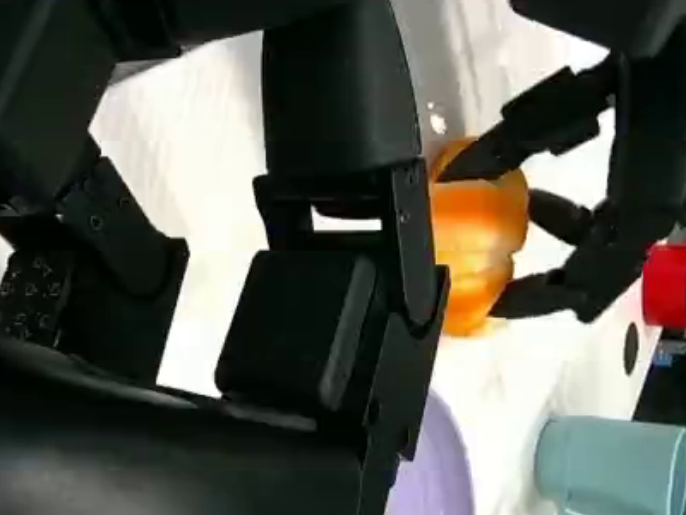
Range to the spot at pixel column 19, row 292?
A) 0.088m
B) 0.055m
A
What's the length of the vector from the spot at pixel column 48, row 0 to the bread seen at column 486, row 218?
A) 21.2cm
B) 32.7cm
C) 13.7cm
A
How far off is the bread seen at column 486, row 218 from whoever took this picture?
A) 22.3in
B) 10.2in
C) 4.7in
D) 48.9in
B
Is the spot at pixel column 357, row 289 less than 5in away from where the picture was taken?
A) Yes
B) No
A
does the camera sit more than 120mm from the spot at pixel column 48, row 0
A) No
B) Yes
A
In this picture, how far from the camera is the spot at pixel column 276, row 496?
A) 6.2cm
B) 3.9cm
A
